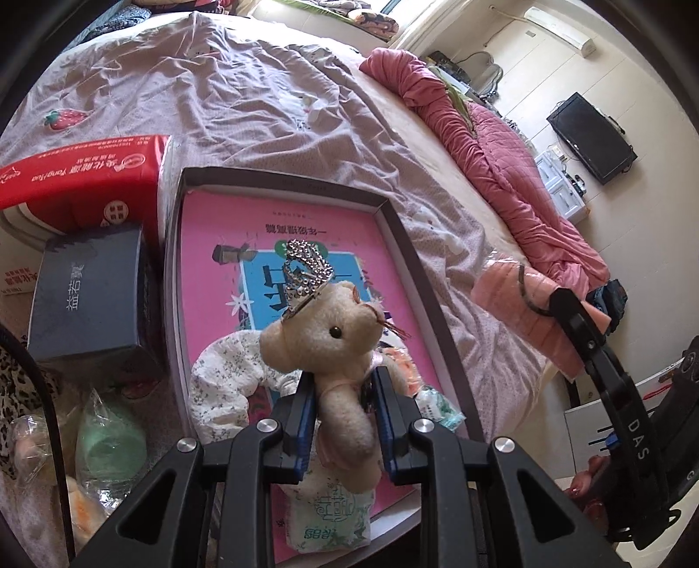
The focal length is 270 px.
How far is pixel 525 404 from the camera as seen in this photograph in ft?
1.09

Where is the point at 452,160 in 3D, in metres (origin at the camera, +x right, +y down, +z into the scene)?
(0.323, -0.444, 0.687)

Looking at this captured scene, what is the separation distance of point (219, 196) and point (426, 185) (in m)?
0.35

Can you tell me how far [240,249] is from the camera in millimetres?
199

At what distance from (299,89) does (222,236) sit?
17.89 inches

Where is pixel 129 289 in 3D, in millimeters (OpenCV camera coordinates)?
(-104, -8, 97)

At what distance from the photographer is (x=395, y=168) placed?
1.320 feet

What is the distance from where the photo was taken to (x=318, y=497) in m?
0.12

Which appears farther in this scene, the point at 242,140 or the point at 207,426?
the point at 242,140

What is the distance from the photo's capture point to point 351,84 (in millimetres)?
472

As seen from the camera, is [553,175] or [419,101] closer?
[419,101]

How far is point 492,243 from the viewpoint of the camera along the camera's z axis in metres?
0.50

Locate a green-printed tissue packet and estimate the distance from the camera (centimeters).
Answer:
[330, 520], 11.7 centimeters

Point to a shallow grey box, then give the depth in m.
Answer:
(396, 227), 0.288 m

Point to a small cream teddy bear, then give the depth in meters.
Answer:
(326, 341), 0.099 meters

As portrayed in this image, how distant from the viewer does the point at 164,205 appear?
129 mm

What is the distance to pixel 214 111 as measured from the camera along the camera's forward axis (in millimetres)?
270

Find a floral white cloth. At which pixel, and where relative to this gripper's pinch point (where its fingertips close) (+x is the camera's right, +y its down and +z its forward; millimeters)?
(223, 389), offset (-66, 10, -2)

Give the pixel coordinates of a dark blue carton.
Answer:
(88, 297)

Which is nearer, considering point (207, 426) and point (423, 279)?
point (207, 426)

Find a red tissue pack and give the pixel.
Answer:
(83, 175)

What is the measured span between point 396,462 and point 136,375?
148 millimetres

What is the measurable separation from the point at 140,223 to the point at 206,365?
0.09m
